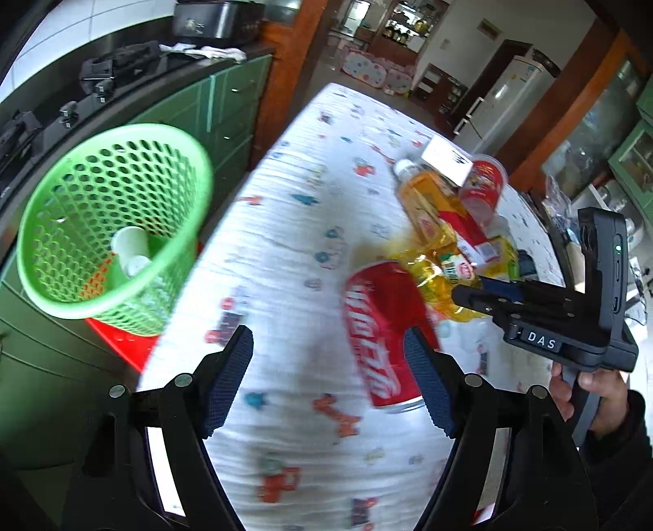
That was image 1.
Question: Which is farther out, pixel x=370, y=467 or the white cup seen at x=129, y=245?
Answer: white cup seen at x=129, y=245

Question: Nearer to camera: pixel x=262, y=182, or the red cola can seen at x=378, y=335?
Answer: red cola can seen at x=378, y=335

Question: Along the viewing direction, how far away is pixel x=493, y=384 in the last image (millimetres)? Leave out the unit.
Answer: 235

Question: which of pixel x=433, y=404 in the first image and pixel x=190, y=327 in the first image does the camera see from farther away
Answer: pixel x=190, y=327 in the first image

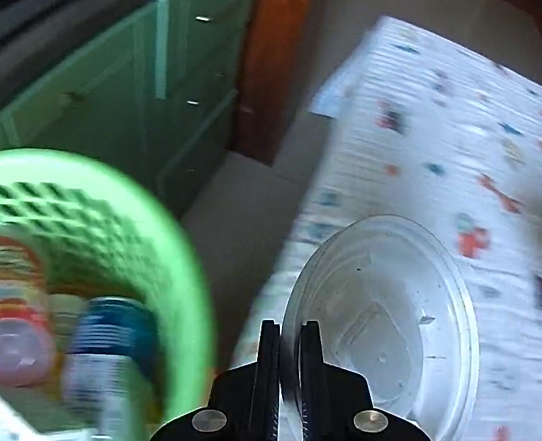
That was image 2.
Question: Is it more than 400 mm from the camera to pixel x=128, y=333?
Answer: no

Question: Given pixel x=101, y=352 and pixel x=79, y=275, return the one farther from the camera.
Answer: pixel x=79, y=275

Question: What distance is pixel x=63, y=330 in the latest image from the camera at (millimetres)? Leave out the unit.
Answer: 305

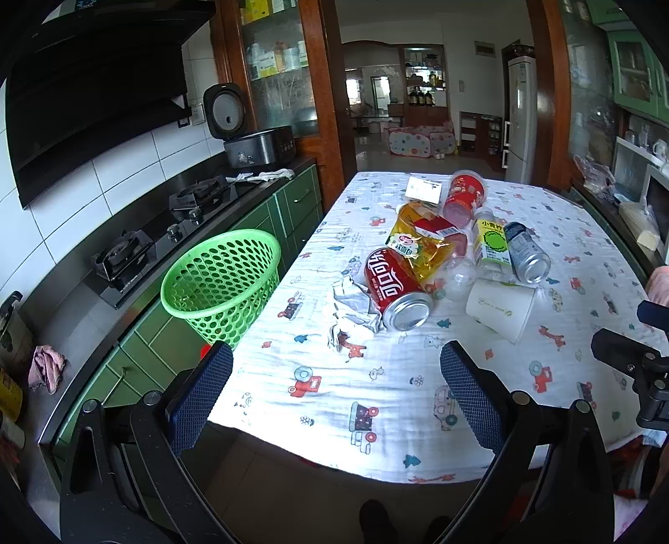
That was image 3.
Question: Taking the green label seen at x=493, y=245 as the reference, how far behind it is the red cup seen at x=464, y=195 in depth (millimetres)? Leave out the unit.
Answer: 79

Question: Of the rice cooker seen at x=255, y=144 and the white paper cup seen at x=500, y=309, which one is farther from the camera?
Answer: rice cooker

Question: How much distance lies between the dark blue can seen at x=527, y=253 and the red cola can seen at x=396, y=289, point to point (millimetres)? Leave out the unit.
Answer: 225

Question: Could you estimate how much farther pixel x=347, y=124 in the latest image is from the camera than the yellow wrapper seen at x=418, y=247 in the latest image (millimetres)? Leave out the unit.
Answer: 914

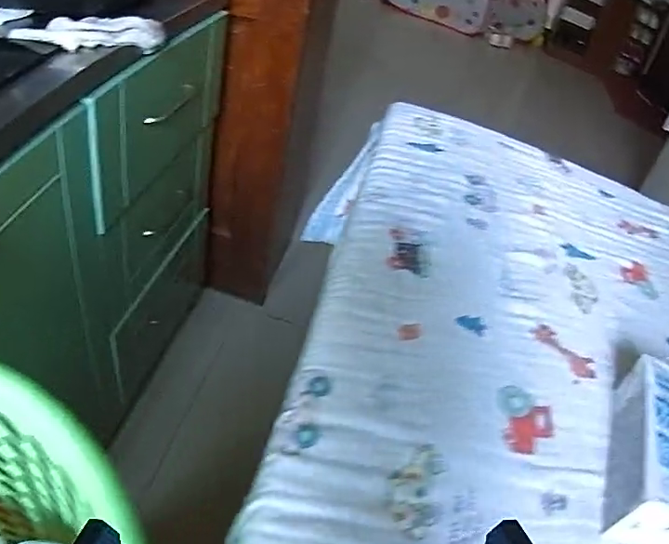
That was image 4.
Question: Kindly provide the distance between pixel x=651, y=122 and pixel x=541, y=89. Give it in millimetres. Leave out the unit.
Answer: 866

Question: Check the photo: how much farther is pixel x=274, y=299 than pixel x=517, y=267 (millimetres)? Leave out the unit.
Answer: 1001

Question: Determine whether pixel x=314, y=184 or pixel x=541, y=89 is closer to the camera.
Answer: pixel x=314, y=184

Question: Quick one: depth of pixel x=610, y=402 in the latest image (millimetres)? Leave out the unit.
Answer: 325

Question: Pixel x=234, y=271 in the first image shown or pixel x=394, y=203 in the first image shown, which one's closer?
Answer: pixel x=234, y=271 in the first image shown

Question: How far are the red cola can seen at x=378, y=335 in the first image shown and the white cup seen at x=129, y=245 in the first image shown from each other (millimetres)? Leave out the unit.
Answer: 405

